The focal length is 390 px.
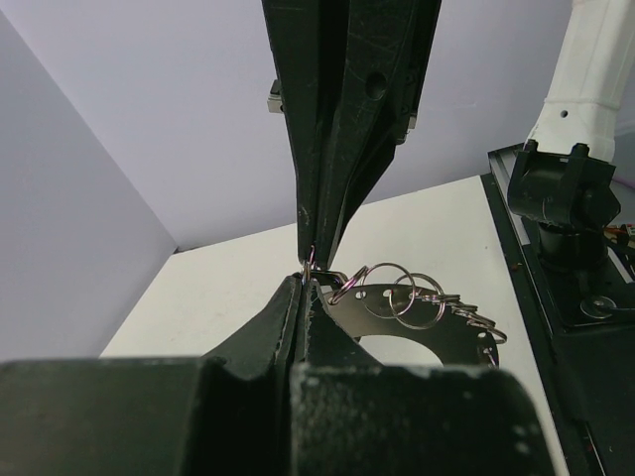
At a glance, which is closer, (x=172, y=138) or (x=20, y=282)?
(x=20, y=282)

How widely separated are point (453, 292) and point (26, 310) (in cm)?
66.2

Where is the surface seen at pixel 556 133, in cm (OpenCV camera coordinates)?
(22.9, -10.4, 36.8)

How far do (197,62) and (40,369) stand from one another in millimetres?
754

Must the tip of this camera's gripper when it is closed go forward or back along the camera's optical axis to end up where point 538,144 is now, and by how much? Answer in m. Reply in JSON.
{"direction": "forward", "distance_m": 0.233}

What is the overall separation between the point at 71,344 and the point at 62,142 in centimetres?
38.1

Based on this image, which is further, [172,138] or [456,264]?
[172,138]

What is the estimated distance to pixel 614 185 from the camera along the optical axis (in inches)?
20.74

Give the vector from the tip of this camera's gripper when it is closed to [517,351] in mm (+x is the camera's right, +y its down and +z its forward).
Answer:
(212, 95, 248)

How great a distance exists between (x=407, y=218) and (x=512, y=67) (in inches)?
11.22

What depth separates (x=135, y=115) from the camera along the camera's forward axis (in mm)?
773

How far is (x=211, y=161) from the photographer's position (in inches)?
31.84

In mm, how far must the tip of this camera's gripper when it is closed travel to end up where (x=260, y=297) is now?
517

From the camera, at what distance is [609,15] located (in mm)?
330

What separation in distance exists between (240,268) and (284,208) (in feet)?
0.575

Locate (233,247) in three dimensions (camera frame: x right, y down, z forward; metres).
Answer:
(-0.174, 0.011, 0.831)

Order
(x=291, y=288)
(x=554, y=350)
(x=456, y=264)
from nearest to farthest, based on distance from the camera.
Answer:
(x=291, y=288) < (x=554, y=350) < (x=456, y=264)

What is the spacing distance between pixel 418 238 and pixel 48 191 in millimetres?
655

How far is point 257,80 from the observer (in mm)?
688

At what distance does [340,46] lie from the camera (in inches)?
5.93

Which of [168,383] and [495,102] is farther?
[495,102]

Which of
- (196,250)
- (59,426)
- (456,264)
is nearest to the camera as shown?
(59,426)

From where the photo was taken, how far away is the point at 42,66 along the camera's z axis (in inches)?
28.86

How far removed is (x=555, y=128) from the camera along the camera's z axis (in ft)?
1.205

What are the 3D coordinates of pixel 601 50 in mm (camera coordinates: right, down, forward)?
(249, -167, 335)

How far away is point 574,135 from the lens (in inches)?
13.94

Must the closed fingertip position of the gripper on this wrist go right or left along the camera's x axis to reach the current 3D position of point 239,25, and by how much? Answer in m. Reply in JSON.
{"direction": "left", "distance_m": 0.120}
